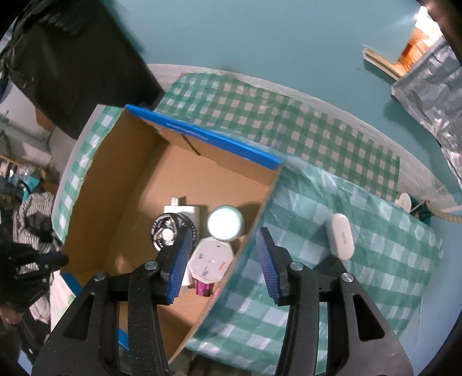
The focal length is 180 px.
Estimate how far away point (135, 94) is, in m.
0.853
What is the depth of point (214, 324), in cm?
23.3
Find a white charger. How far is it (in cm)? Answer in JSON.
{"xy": [185, 210], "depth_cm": 25.0}
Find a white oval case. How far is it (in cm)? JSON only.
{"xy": [341, 236], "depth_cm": 21.0}
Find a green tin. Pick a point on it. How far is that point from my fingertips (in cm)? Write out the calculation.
Where the fingertips would meet: at (225, 236), depth ~ 12.9 cm
Green tin: at (225, 223), depth ~ 20.4 cm
Ahead = object depth - fingertip depth = 20.4 - 12.9 = 7.5 cm
Right of the fingertips ~ 0.1 cm
Down from the fingertips ~ 0.5 cm
Straight-line distance = sqrt(ahead**2 + right**2 + down**2) = sqrt(7.5**2 + 0.1**2 + 0.5**2) = 7.5 cm
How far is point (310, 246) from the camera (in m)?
0.239
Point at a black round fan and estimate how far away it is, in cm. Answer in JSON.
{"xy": [170, 233], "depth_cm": 21.8}
